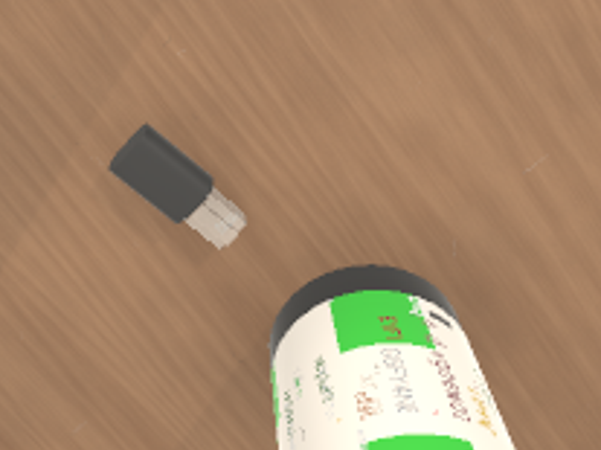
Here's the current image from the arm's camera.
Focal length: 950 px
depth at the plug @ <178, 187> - 0.269 metres.
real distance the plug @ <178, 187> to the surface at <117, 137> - 0.024 metres.
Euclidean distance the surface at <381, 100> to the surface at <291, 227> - 0.047 metres.
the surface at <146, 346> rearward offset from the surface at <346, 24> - 0.044 metres.
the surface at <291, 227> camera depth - 0.292 metres.
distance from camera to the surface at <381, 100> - 0.275 metres.
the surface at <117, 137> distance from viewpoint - 0.273 metres.
